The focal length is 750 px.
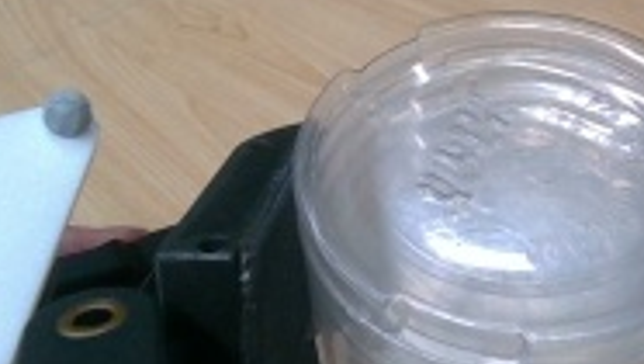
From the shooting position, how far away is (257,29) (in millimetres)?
426

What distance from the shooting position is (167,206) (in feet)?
1.137

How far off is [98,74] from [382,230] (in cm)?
35.7

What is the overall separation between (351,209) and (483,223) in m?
0.015

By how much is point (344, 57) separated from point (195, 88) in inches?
3.08

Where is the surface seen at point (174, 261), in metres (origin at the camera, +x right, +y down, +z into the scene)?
(-0.014, 0.008, 0.077)

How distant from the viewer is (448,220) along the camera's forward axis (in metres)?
0.086

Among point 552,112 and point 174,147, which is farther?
point 174,147

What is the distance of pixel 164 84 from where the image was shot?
1.322ft

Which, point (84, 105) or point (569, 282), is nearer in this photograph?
point (569, 282)

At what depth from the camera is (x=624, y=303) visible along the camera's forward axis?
0.252 feet

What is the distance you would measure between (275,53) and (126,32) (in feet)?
0.295

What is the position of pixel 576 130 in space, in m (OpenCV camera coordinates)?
(0.032, -0.007, 0.091)

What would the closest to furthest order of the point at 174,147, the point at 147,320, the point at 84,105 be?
1. the point at 147,320
2. the point at 84,105
3. the point at 174,147

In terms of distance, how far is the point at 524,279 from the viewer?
8.0cm

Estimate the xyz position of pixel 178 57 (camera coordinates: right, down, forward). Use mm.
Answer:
(-76, -68, 418)

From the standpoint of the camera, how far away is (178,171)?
36.0cm

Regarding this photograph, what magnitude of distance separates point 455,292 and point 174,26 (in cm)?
38.3

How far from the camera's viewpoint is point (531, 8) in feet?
1.335

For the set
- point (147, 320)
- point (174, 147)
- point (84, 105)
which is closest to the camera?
point (147, 320)

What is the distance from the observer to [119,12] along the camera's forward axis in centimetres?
45.3

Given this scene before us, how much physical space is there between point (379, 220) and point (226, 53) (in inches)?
13.41
